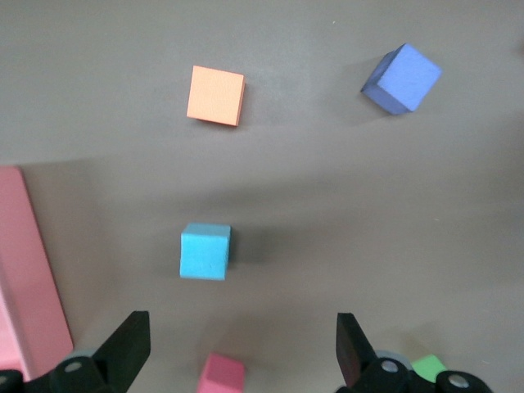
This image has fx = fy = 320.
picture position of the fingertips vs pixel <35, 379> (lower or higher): higher
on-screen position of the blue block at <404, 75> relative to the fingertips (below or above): above
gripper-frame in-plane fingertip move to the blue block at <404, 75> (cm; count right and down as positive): [18, -19]
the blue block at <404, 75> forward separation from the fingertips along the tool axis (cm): 24
